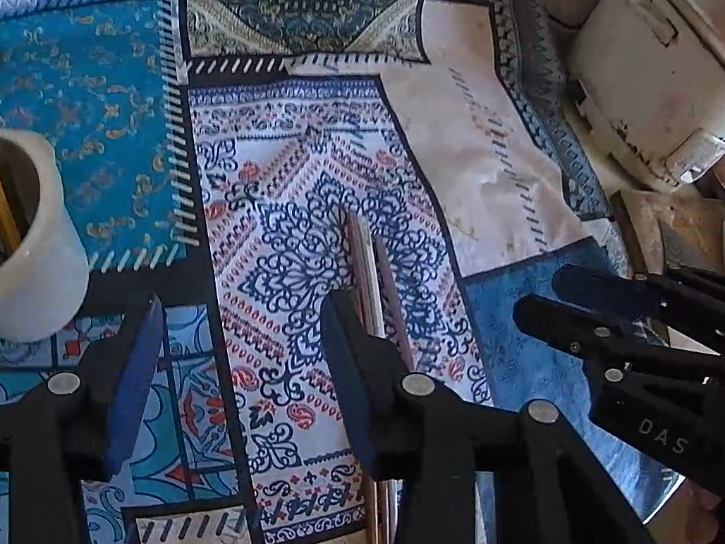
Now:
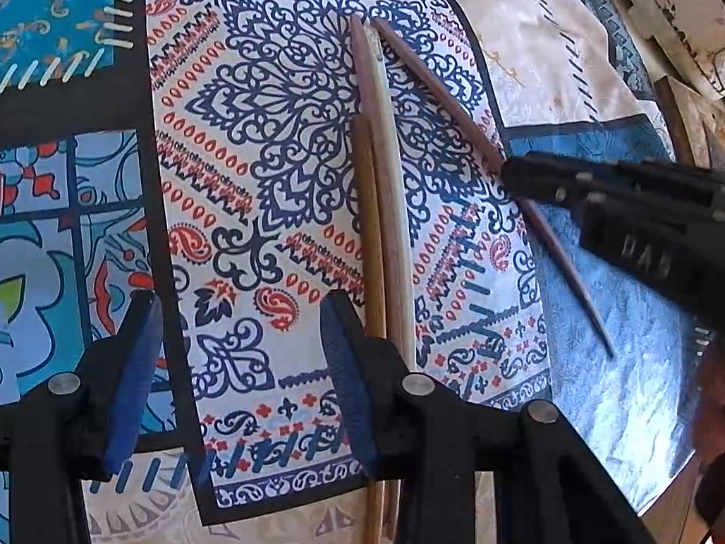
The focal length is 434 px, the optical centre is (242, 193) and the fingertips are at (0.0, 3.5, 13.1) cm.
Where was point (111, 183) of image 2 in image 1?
[191, 341]
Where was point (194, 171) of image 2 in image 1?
[246, 332]
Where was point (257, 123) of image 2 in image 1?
[285, 298]
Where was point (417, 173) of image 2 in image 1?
[394, 322]
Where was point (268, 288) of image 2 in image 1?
[295, 404]
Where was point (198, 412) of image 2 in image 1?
[252, 482]
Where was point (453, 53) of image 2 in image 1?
[424, 227]
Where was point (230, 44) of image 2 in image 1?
[264, 240]
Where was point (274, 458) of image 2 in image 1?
[302, 510]
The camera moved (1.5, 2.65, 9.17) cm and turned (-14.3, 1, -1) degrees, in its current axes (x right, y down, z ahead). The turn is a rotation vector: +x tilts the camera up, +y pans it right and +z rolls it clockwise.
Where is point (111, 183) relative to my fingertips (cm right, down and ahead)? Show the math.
Match in image 1: (191, 341)
Lens distortion: small
Corrected for the turn = (191, 341) rotated by (14.3, -1, 1) degrees = (185, 227)
Shift in x = 185 − 111 = 74 px
Pixels from centre = 185 − 242 = -57 px
Depth = (focal length × move right − pixels from centre × move ahead) ÷ shift = (434 × 1.5 − (-57) × 9.17) ÷ 74 = (651 − (-522.69)) ÷ 74 = 1173.69 ÷ 74 = 15.9 cm
Right of the camera = (x − centre x) × depth ÷ focal length = (111 − 242) × 15.9 ÷ 434 = -4.8 cm
Down from the camera = (y − centre y) × depth ÷ focal length = (183 − 193) × 15.9 ÷ 434 = -0.4 cm
Offset = (right, down, depth) − fingertips = (-4.8, -0.4, 15.9) − (0.0, 3.5, 13.1) = (-4.8, -3.9, 2.8) cm
If I closed now, would that point be between the fingertips? no
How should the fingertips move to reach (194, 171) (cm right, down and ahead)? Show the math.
Match in image 1: (246, 332)
Lens distortion: too large to triangulate
Depth ≈ 16.3 cm
Right of the camera = (x − centre x) × depth ÷ focal length = (194 − 242) × 16.3 ÷ 434 = -1.8 cm
Down from the camera = (y − centre y) × depth ÷ focal length = (171 − 193) × 16.3 ÷ 434 = -0.8 cm
Offset = (right, down, depth) − fingertips = (-1.8, -0.8, 16.3) − (0.0, 3.5, 13.1) = (-1.8, -4.3, 3.2) cm
If I closed now, would that point be between the fingertips? no
